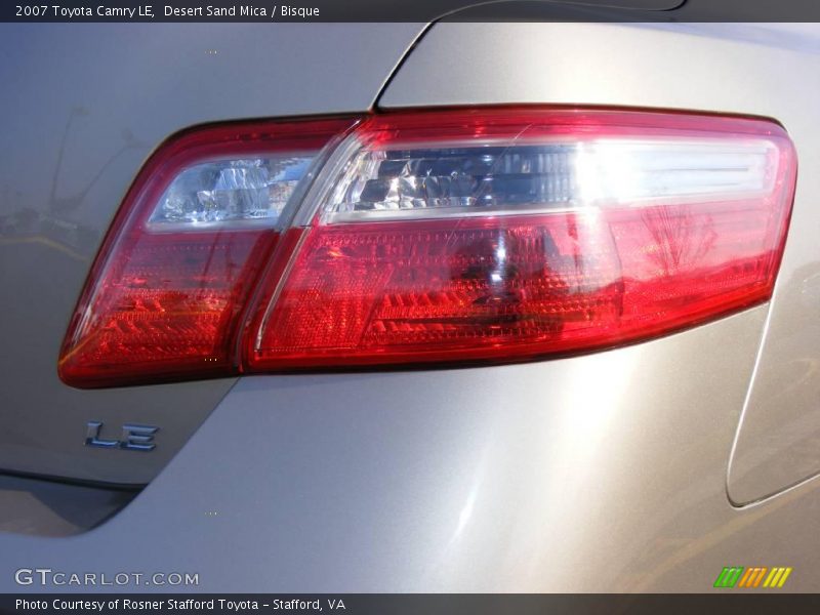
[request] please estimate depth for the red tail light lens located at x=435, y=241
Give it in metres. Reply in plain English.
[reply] Relative to the camera, the red tail light lens located at x=435, y=241 sits at a depth of 1.047m.
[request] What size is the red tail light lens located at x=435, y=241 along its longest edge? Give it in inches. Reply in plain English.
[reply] The span of the red tail light lens located at x=435, y=241 along its longest direction is 20.1in.
